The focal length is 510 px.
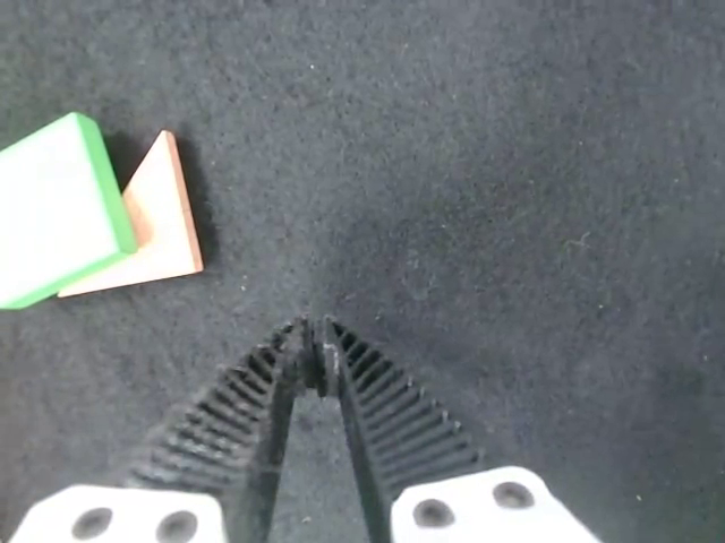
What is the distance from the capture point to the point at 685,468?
5.32 inches

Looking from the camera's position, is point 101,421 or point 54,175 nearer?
point 54,175

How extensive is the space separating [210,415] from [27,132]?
3.50 inches

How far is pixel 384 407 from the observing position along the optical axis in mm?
96

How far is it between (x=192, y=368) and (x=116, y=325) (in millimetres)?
22

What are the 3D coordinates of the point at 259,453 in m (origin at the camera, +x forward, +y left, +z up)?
(0.086, 0.016, -0.032)

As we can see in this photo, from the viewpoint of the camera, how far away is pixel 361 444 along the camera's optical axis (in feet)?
0.30

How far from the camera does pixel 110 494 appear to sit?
2.95 inches

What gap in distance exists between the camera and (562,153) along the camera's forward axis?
0.419ft

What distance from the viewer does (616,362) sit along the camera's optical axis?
13.3 cm

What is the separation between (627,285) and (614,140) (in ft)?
0.12

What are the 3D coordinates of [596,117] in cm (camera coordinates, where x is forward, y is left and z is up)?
(12.7, -5.9, 3.6)

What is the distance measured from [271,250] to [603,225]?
84mm

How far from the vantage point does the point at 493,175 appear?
128 millimetres

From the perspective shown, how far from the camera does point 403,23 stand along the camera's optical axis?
12.5cm

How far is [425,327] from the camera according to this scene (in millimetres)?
132

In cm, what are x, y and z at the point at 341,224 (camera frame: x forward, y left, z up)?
(13.0, 0.4, 1.0)

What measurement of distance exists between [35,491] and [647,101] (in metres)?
0.19

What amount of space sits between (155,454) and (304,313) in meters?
0.06
